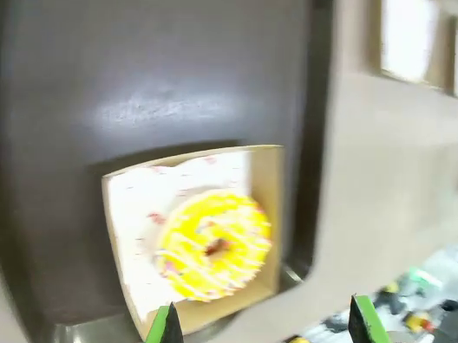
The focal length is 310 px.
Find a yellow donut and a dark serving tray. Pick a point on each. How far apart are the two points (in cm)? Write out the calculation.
Yellow donut: at (214, 244), depth: about 24.4 cm
Dark serving tray: at (118, 80), depth: about 19.3 cm
Gap in the image plane: about 13.5 cm
Depth gap = 24.4 - 19.3 = 5.1 cm
Total distance = sqrt(gap in the image plane^2 + depth gap^2) = sqrt(13.5^2 + 5.1^2) = 14.4 cm
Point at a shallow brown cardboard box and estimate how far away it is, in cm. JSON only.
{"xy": [197, 314], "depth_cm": 26.2}
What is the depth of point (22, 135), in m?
0.16
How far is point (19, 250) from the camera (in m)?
0.18
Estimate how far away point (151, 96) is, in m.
0.21
